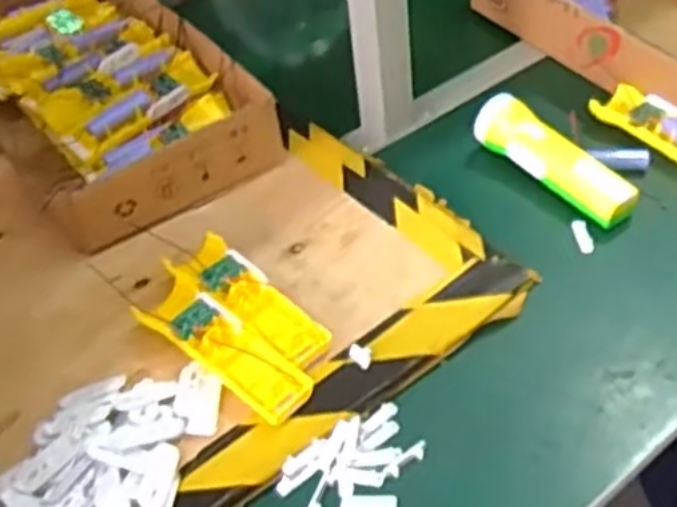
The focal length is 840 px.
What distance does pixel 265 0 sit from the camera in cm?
137.2

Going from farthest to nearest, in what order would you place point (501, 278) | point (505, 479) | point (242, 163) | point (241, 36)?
point (241, 36), point (242, 163), point (501, 278), point (505, 479)

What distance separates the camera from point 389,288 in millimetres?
688

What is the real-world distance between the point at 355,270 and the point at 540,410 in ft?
0.65

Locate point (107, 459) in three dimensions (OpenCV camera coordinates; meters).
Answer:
(-0.159, 0.142, 0.583)

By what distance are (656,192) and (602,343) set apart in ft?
0.62

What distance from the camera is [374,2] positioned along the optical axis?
2.451ft

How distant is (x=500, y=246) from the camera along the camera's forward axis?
0.72 metres

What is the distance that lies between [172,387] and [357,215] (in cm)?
23.1

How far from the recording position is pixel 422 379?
63.3 cm

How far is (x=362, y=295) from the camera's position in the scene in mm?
687

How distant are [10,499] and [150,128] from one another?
1.247ft

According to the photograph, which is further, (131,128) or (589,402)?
(131,128)

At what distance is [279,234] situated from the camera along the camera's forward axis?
75.1 centimetres

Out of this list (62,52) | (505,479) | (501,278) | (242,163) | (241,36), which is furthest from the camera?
(241,36)

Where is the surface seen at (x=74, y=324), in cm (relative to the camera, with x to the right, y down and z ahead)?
(-21.4, 5.8, 68.8)

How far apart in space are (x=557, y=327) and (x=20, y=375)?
422 millimetres

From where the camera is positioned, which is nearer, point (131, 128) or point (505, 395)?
point (505, 395)

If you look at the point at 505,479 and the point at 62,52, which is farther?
the point at 62,52

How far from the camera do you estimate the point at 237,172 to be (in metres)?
0.79

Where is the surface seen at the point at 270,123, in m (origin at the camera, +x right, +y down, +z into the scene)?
(-0.063, -0.122, 0.787)

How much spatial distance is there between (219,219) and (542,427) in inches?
13.52

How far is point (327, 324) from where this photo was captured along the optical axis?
2.175 ft
